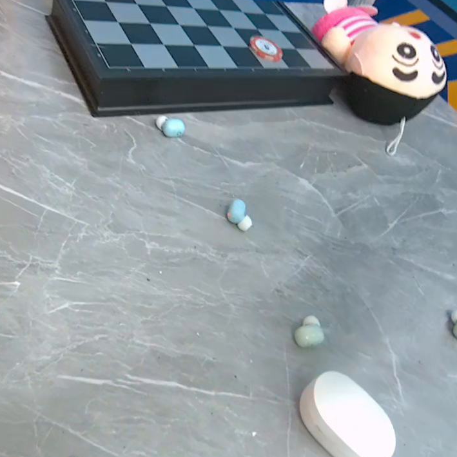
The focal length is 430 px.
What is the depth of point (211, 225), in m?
0.36
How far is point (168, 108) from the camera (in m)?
0.43
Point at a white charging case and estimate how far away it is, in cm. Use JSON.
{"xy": [345, 419], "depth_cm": 26.6}
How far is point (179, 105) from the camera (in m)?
0.44
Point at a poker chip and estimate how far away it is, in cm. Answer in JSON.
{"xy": [267, 51], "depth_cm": 48.4}
